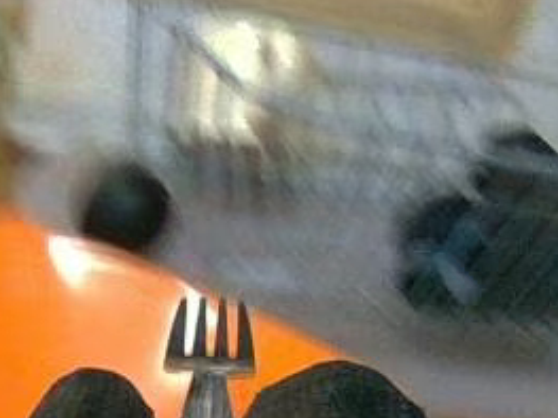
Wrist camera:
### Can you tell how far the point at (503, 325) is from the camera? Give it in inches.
That's 18.2 in.

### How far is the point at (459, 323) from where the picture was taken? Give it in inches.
The depth is 17.9 in.

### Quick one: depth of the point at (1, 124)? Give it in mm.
490 mm from the camera.

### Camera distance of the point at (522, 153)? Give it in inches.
Close to 21.7 in.

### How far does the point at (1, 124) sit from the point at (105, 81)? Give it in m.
I'd say 0.141 m.

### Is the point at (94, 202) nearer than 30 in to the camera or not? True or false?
true

